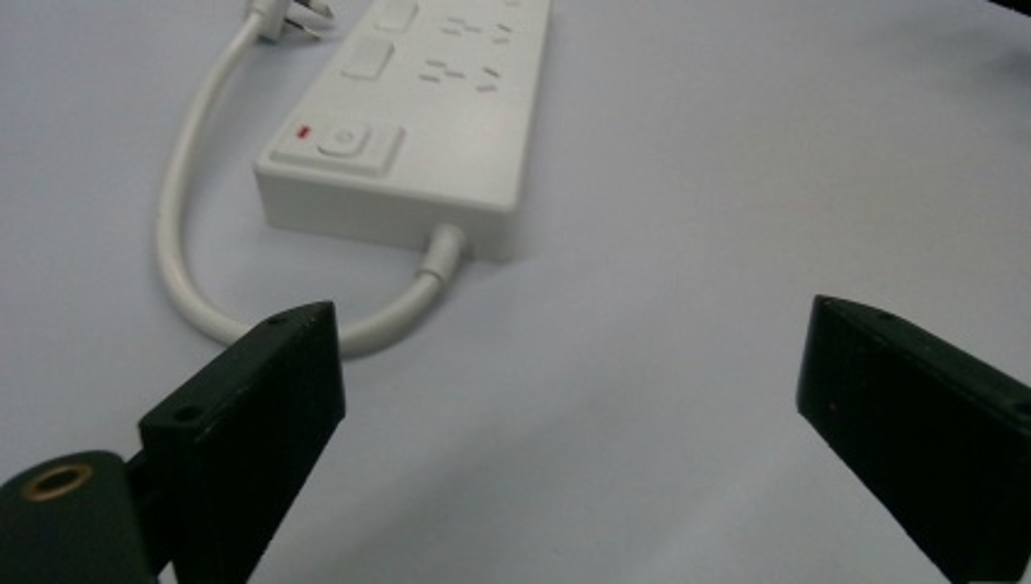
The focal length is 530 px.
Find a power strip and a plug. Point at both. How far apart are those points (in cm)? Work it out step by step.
Power strip: at (392, 159), depth ≈ 17.7 cm
Plug: at (273, 23), depth ≈ 24.6 cm
Difference in the image plane ≈ 10.9 cm
Depth difference = 24.6 - 17.7 = 6.9 cm
Distance = √(difference in the image plane² + depth difference²) = √(10.9² + 6.9²) = 12.9 cm
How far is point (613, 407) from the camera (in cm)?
15.4
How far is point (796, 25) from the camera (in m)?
0.365
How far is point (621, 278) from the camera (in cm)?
18.8
